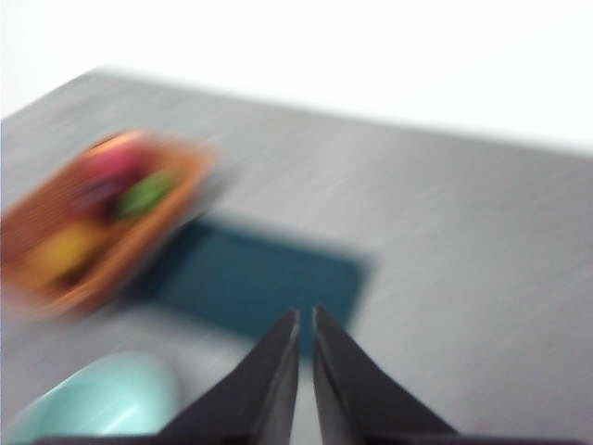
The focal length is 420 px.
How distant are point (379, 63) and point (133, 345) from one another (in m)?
0.599

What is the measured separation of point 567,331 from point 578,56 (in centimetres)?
42.0

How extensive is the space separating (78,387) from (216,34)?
27.21 inches

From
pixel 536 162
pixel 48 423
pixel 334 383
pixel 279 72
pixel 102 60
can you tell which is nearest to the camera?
pixel 334 383

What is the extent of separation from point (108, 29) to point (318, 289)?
2.611 feet

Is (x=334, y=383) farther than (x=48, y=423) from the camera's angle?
No

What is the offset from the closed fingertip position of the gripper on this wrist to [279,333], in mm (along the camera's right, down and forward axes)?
(-7, -2, -19)

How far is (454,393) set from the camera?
1.359 feet

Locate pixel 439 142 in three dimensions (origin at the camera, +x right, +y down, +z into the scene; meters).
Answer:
(0.237, -0.138, 0.731)

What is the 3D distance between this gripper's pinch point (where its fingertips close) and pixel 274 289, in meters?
0.389

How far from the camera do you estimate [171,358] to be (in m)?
0.449

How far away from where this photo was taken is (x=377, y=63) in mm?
748

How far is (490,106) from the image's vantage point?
2.368 feet

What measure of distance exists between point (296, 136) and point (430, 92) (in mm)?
249

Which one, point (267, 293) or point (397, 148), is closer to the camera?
point (267, 293)

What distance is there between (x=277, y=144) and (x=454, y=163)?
0.989 feet

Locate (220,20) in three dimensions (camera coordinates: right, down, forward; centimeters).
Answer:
(-16.2, -38.8, 81.1)

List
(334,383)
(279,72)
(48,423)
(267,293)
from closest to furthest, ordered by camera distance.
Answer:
(334,383) < (48,423) < (267,293) < (279,72)

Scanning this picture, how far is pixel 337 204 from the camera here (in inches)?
24.53

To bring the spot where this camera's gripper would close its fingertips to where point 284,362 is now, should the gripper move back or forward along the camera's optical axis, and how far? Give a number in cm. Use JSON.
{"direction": "back", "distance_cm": 3.2}

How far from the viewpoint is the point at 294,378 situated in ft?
0.352

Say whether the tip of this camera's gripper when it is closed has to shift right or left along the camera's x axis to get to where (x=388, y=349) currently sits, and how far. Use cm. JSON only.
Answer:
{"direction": "right", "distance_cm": 9.0}

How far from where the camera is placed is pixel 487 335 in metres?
0.461

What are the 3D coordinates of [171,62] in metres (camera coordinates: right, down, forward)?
(-0.288, -0.347, 0.917)

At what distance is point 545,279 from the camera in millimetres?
514

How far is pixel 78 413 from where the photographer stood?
395 millimetres
